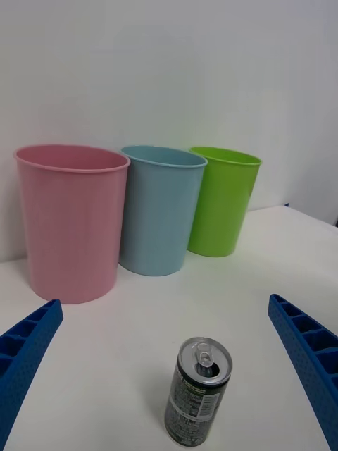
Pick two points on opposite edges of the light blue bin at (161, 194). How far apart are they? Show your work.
True span ≈ 26.5 cm
Edges: (161, 275), (164, 147)
Apparent span = √((164 − 161)² + (275 − 147)²) = 128 px
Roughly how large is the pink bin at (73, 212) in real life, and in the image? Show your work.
True span ≈ 26.3 cm
Edges: (64, 302), (73, 146)
Apparent span = √((73 − 64)² + (302 − 146)²) = 156 px
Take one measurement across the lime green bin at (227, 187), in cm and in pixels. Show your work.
True span ≈ 26.5 cm
Edges: (223, 256), (226, 149)
Apparent span = √((226 − 223)² + (256 − 149)²) = 107 px
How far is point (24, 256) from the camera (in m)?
0.538
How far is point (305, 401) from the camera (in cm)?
34.5
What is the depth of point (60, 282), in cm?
42.4
